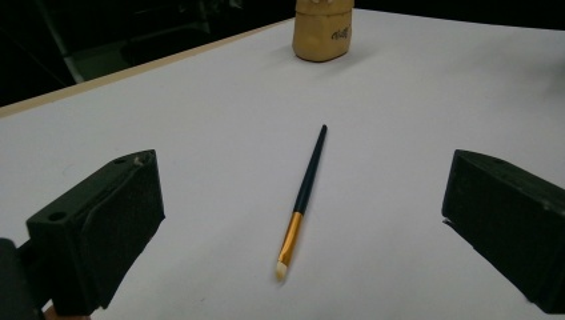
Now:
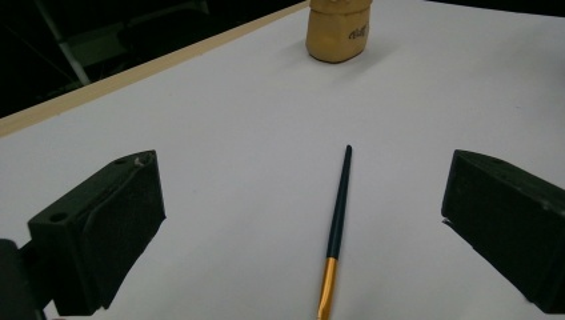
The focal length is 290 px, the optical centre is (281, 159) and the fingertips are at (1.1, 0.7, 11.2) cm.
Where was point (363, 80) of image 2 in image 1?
[344, 76]
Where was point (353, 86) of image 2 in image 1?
[335, 80]
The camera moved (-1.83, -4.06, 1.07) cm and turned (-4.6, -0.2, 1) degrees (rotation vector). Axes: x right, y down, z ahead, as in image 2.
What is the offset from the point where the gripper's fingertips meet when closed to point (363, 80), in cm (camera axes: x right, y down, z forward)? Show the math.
Same point in image 1: (344, 76)
Lens distortion: small
Corrected for the turn = (344, 76) rotated by (4.6, 0.2, -1) degrees = (345, 49)
Disparity in y = 49 - 80 = -31 px
Pixels from centre = 49 - 159 = -110 px
Depth = (focal length * move down - pixels from centre * move ahead) / disparity = (290 * (-4.06) - (-110) * 1.07) / (-31) = (-1177.4 - (-117.7)) / (-31) = -1059.7 / (-31) = 34.2 cm
Right of the camera = (x - centre x) * depth / focal length = (363 - 281) * 34.2 / 290 = 9.7 cm
Down from the camera = (y - centre y) * depth / focal length = (80 - 159) * 34.2 / 290 = -9.3 cm
Offset = (right, down, depth) - fingertips = (9.7, -9.3, 34.2) - (1.1, 0.7, 11.2) = (8.6, -10.0, 23.0) cm
Between the fingers? no
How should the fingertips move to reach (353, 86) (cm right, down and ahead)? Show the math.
Same point in image 1: (335, 80)
Lens distortion: small
Corrected for the turn = (335, 80) rotated by (4.6, 0.2, -1) degrees = (336, 53)
Disparity in y = 53 - 86 = -33 px
Pixels from centre = 53 - 159 = -106 px
Depth = (focal length * move down - pixels from centre * move ahead) / disparity = (290 * (-4.06) - (-106) * 1.07) / (-33) = (-1177.4 - (-113.42)) / (-33) = -1063.98 / (-33) = 32.2 cm
Right of the camera ~ 8.1 cm
Down from the camera ~ -8.2 cm
Offset = (right, down, depth) - fingertips = (8.1, -8.2, 32.2) - (1.1, 0.7, 11.2) = (7.0, -8.9, 21.0) cm
Between the fingers? no
